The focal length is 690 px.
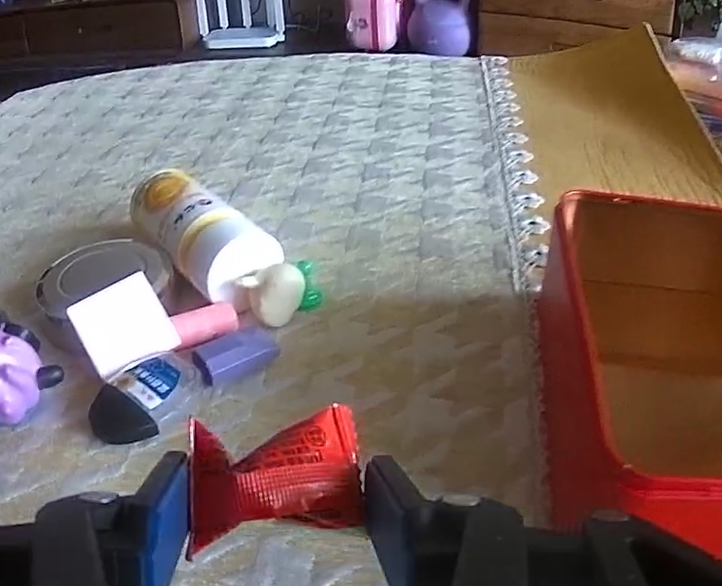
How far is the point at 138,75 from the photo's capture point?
0.70m

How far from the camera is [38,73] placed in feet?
6.71

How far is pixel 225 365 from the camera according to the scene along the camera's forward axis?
302mm

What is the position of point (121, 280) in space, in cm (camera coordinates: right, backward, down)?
(-12.2, -33.9, -0.7)

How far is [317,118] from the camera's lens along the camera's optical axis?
0.57 meters

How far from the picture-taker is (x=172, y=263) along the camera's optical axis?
0.36 metres

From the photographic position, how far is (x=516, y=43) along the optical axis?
163.8 centimetres

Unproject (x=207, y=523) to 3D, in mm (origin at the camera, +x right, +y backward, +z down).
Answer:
(-30, -131, 47)

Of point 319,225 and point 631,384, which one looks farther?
point 319,225

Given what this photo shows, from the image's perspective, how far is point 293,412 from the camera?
0.30 metres

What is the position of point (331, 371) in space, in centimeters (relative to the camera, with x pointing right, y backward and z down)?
(-1.3, -31.7, 3.6)

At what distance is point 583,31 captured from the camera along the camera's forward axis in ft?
5.15

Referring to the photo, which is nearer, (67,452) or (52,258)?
(67,452)

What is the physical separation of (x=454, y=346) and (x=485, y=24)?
1.51 m

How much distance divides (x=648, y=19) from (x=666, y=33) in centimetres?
5.6

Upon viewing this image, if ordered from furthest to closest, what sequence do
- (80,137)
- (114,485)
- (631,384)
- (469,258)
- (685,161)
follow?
(80,137) → (685,161) → (469,258) → (631,384) → (114,485)

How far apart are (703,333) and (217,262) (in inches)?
10.02

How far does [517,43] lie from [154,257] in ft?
4.96

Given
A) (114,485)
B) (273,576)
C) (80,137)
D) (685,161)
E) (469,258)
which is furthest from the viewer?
(80,137)

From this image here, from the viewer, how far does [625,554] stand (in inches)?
3.11

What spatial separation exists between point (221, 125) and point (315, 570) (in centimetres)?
42.8

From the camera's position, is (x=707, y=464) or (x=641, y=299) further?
(x=641, y=299)

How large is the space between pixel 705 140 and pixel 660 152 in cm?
4.2
